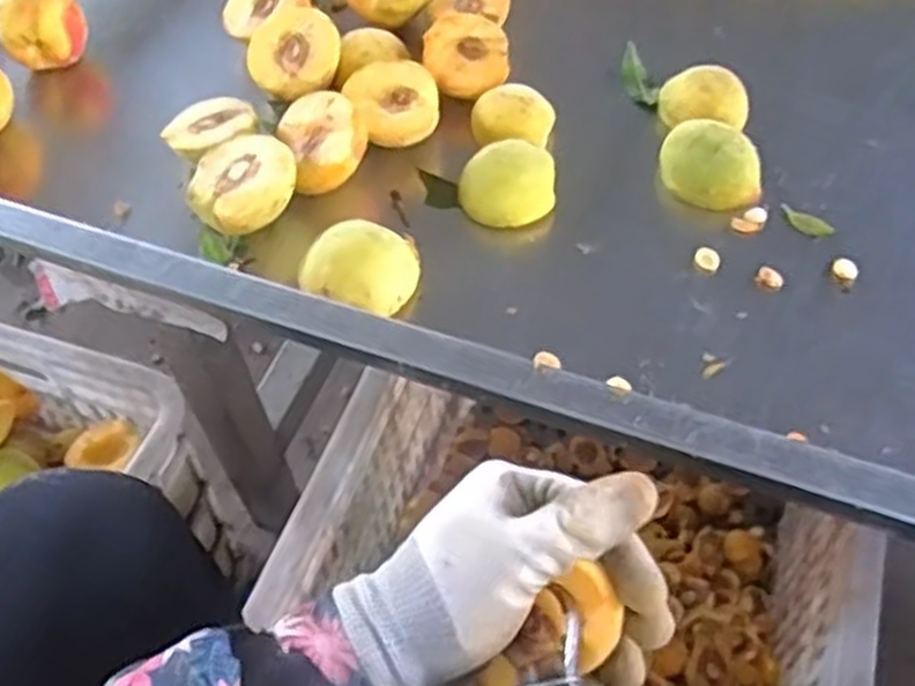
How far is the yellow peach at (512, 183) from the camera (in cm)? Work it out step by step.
Edge pixels: (457, 183), (555, 183)
Physical span ≈ 6.0 cm
Span in pixels = 555 - 457 = 98 px
Focal length ≈ 910 px
Depth = focal length * physical span / span in pixels = 910 * 6.0 / 98 = 55.7 cm
